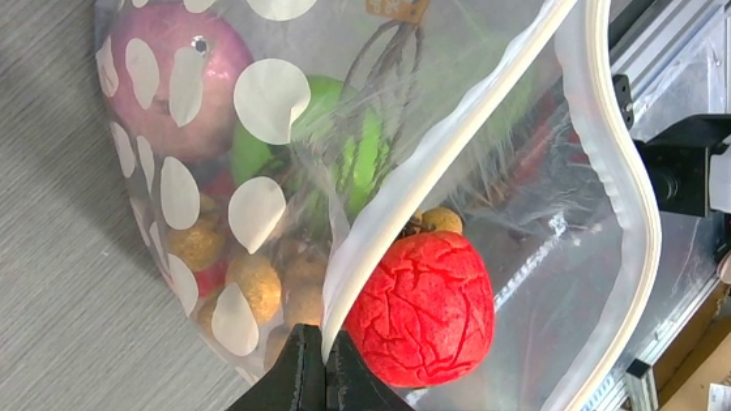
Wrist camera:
How far apart sideways are the gripper tips and the red fruit at [420, 320], and in what direction in centimeters? A rough figure will do. Number only. Count left as positive. Answer: -4
